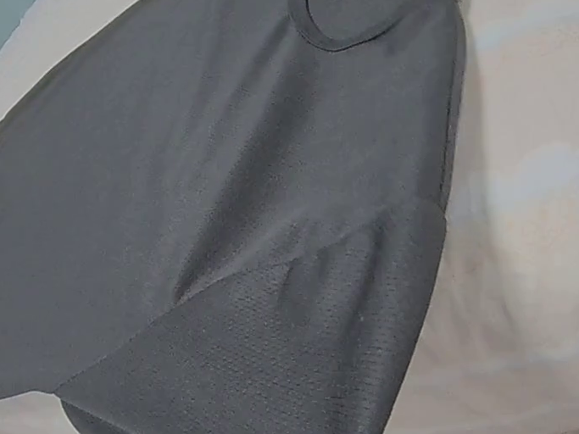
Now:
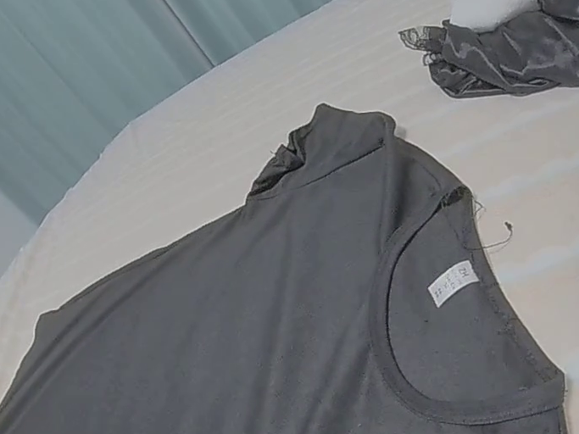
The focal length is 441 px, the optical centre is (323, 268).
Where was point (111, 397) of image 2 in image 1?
[32, 199]
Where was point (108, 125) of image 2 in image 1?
out of view
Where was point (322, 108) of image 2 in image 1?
out of view
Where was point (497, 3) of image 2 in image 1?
out of view
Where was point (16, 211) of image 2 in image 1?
out of view
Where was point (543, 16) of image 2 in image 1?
out of view
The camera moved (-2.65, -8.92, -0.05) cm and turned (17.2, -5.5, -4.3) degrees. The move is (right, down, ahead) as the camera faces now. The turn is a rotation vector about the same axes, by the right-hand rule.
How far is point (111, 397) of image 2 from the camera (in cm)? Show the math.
In image 1: (32, 199)
Lens distortion: too large to triangulate
Depth by eye: about 37.6 cm
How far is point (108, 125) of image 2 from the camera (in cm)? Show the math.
In image 1: out of view, so can't triangulate
Depth by eye: about 196.9 cm
